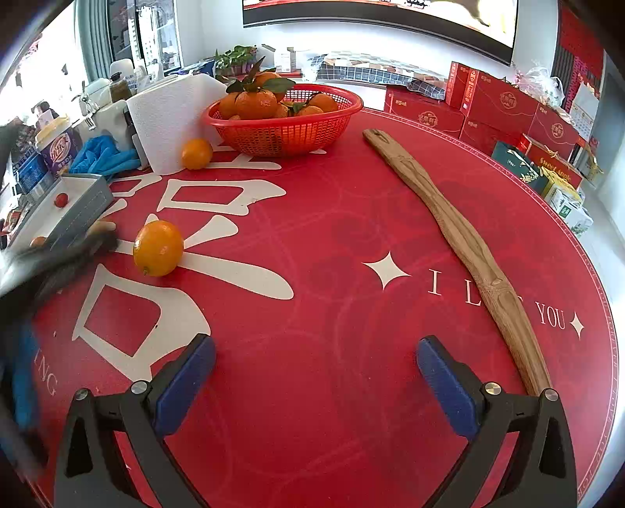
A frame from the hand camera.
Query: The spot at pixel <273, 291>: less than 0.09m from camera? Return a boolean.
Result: false
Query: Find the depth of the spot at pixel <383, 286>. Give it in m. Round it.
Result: approximately 0.13m
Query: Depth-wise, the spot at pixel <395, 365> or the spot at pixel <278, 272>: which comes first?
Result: the spot at pixel <395, 365>
